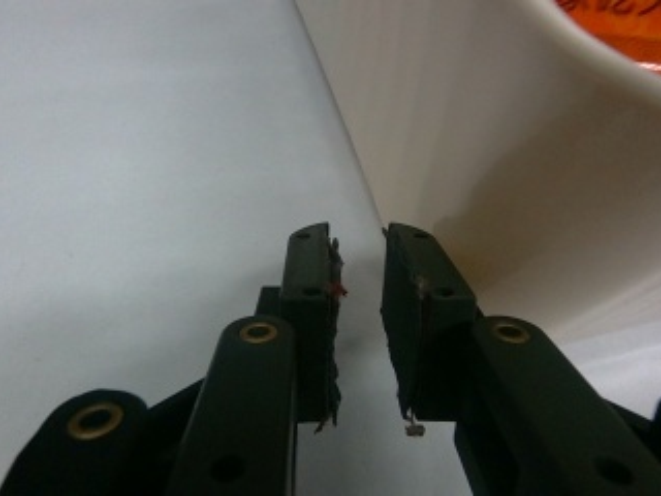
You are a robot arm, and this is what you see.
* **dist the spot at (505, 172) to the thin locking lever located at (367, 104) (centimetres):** no thin locking lever in view
* **Distance (the tray wall located at (498, 133), the spot at (162, 34)) (centimetres):** 18.5
* **spatial distance the spot at (75, 385) to the spot at (286, 354) (centimetres):** 8.4
